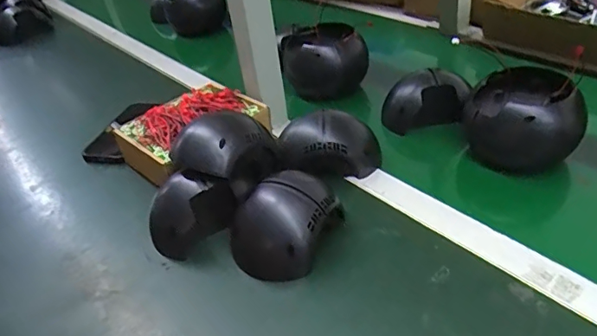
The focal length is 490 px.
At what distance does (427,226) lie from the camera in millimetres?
517

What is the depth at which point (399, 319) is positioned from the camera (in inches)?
16.71

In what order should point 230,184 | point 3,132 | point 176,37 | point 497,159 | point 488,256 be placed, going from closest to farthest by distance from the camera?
1. point 488,256
2. point 230,184
3. point 497,159
4. point 3,132
5. point 176,37

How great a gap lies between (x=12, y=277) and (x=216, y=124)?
27.3cm

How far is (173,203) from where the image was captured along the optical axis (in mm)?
517

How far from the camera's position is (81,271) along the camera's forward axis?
519 millimetres

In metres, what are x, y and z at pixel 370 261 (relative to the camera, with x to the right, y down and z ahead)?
(0.071, 0.091, 0.478)

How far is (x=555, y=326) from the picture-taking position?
0.403m

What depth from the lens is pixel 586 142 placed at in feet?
2.751

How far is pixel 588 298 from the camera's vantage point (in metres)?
0.418

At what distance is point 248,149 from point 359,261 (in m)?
0.166

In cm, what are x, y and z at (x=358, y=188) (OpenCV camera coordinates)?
(7.0, 2.4, 57.2)

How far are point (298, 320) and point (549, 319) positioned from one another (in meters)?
0.211

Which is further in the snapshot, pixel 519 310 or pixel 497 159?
pixel 497 159

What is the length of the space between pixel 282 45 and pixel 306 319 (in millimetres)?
502

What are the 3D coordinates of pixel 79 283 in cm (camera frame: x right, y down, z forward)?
(-22.6, 11.9, 50.4)

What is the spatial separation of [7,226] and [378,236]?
446 mm

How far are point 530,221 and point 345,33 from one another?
372 millimetres

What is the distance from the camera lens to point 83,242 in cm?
55.1

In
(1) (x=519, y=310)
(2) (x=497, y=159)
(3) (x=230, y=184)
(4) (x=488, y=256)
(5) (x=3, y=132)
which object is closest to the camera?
(1) (x=519, y=310)

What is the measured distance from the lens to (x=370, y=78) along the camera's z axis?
40.53 inches

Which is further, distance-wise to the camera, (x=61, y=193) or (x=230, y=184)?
(x=61, y=193)
